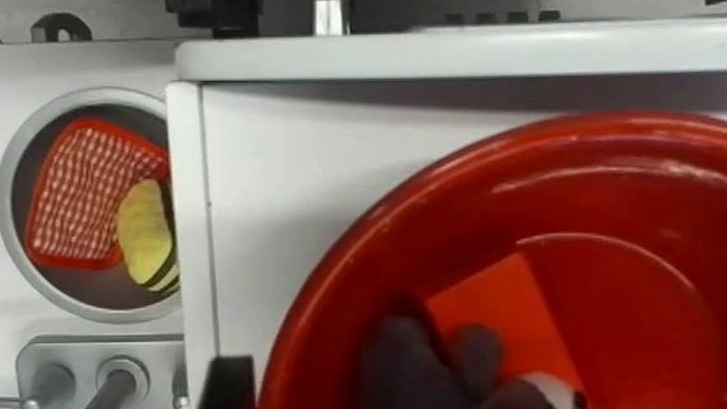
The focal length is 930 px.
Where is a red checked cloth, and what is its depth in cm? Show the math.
Pixel: (107, 158)
Opposite edges: (57, 266), (126, 129)
Size in the image = √((126 − 57)² + (266 − 129)²) = 153 px
Actual size ≈ 10.7 cm
Depth = focal length × actual size / size in the image = 930 × 10.7 / 153 = 65.0 cm
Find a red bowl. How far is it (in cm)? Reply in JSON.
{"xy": [720, 256], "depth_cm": 23.3}
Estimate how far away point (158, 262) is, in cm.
63.1
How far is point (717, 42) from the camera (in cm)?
18.7
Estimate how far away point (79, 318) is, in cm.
66.2
